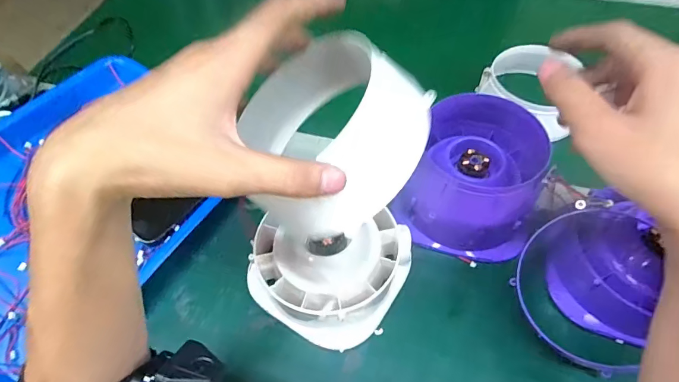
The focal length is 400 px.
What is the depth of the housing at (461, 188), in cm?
38.4
